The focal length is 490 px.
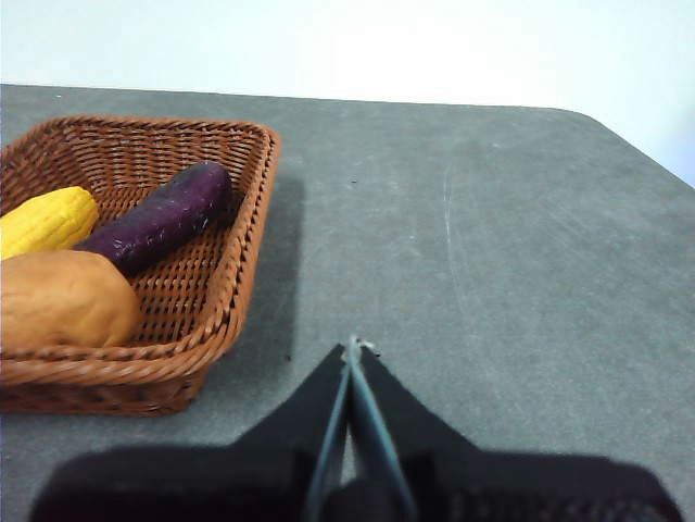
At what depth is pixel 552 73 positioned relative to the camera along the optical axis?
2.295ft

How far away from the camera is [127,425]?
0.247 m

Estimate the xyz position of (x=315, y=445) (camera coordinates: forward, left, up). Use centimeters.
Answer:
(7.9, 0.7, -3.0)

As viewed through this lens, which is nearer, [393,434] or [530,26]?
[393,434]

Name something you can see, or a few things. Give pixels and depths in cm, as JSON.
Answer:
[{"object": "basket", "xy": [235, 294], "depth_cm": 23.9}]

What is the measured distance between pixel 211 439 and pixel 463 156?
0.432 m

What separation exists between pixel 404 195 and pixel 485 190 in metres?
0.087

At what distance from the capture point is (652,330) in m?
0.336

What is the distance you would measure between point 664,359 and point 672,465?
0.271 feet

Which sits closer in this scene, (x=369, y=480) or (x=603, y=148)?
(x=369, y=480)

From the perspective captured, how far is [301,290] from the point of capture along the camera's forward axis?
1.128ft

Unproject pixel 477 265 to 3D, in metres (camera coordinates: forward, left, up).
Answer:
(0.384, -0.095, -0.005)

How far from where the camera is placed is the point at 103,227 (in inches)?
12.05

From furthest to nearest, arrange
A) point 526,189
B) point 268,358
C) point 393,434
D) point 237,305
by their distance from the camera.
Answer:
point 526,189 > point 268,358 > point 237,305 > point 393,434

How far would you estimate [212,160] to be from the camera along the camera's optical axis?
0.420 m

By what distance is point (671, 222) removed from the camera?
46.7cm

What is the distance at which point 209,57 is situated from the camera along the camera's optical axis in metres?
0.659

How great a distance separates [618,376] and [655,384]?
0.070 ft
